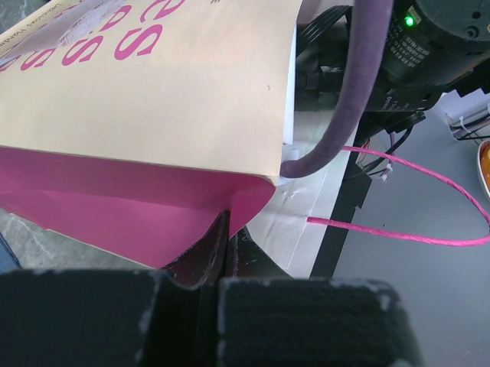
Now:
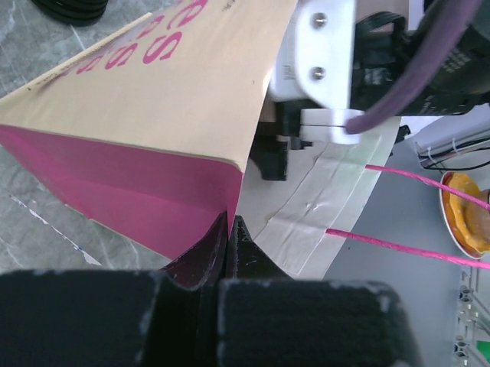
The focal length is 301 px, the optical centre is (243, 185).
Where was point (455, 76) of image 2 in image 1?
moved
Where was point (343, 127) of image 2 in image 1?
moved
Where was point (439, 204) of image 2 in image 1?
[479, 176]
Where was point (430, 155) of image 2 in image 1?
[463, 125]
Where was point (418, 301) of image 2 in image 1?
[466, 280]
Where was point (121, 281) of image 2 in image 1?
on the gripper
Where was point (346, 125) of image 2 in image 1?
moved
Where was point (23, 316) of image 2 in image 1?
on the gripper
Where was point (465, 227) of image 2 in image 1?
out of view
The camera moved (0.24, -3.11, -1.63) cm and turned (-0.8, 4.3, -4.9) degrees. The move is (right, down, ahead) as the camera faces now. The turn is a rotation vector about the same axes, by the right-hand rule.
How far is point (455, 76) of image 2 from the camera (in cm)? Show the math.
In image 1: it moved, so can't triangulate
Depth by eye ≈ 14.7 cm
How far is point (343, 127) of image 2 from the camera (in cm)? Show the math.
In image 1: it moved, so can't triangulate
Depth by eye ≈ 12.3 cm
